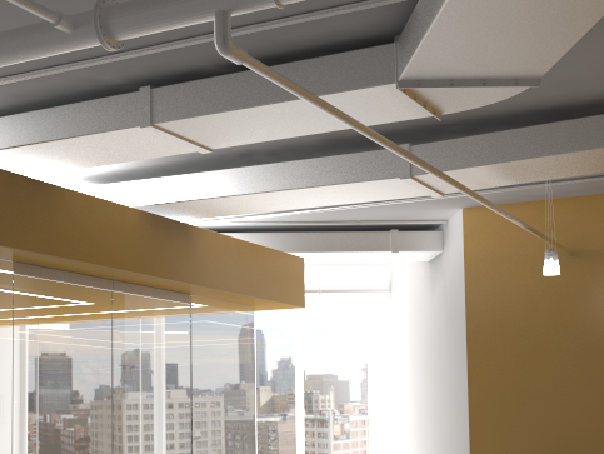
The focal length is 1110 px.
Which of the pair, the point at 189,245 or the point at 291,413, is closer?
the point at 189,245

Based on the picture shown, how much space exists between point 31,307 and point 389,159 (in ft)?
12.3

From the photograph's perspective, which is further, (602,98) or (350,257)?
(350,257)

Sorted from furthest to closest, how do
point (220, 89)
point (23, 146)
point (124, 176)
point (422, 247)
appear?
point (422, 247) > point (124, 176) > point (23, 146) > point (220, 89)

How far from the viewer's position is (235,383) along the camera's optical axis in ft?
47.5

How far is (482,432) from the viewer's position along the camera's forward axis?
1449cm

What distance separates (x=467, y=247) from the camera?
49.1 feet

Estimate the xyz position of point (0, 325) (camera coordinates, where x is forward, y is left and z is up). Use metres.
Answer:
(10.26, 2.85, -0.93)

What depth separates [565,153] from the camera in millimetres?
10164

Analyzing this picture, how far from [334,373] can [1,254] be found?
43.5 ft

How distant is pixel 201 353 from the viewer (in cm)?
1373

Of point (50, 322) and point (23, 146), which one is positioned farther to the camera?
point (50, 322)

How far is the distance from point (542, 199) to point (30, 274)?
6912mm

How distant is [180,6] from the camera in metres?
6.28

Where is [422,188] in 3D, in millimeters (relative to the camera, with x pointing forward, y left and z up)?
(11176, -1163, 370)

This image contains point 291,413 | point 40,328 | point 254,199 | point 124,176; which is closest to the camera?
point 40,328

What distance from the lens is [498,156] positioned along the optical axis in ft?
34.1

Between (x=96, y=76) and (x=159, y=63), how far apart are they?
0.61 m

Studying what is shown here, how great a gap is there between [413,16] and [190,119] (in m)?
2.12

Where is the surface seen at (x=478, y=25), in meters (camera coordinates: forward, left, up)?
(7.03, -1.05, 1.21)

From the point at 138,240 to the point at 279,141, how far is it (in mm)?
1858

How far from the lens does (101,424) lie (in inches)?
458

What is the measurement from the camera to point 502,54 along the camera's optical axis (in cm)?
759
